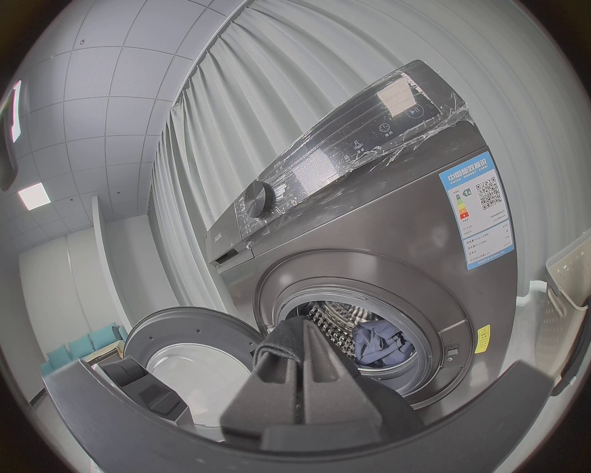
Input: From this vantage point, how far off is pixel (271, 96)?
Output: around 775 mm
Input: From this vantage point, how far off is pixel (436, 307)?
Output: around 153 mm
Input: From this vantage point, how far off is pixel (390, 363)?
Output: around 336 mm
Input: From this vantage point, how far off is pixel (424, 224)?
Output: around 141 mm
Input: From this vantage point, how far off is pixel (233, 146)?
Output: around 963 mm
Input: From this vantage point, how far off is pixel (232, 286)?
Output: around 403 mm
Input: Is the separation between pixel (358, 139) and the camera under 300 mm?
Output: yes
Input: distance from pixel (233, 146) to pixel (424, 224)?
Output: around 1162 mm
